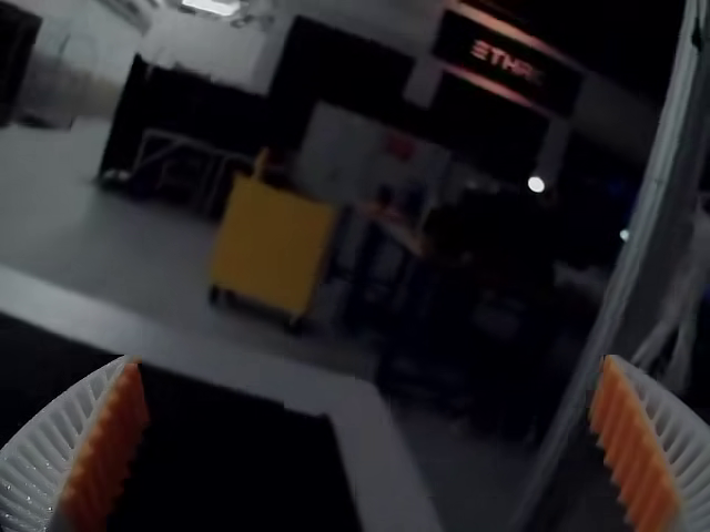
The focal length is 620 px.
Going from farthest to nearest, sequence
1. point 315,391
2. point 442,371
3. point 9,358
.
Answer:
1. point 442,371
2. point 315,391
3. point 9,358

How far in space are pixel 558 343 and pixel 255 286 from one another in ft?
6.405

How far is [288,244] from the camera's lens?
3.860 m

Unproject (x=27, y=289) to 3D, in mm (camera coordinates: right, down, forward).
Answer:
(-639, 20, 998)

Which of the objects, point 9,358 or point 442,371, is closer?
point 9,358

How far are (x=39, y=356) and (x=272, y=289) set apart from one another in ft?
10.343

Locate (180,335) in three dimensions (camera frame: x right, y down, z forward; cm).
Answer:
(-34.3, 10.5, 110.1)

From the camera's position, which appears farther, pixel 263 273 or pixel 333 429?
pixel 263 273

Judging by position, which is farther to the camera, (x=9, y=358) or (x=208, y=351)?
(x=208, y=351)

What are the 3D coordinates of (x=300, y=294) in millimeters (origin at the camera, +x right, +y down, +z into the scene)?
(-405, 95, 3904)

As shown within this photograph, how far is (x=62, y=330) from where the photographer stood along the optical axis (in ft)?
2.940

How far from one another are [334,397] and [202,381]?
25.7 cm

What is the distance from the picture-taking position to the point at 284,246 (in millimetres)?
3864

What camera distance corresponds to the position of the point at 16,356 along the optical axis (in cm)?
73.0

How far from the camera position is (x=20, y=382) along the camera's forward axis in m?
0.672

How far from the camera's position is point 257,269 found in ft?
12.829

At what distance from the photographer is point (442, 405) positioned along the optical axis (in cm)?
370.5

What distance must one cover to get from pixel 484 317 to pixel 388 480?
2870 millimetres

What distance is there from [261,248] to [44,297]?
2897mm

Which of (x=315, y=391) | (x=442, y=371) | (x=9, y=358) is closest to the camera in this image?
(x=9, y=358)

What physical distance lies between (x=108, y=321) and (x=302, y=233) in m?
2.845

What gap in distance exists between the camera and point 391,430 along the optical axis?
1.005 meters

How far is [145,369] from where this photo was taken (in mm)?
889
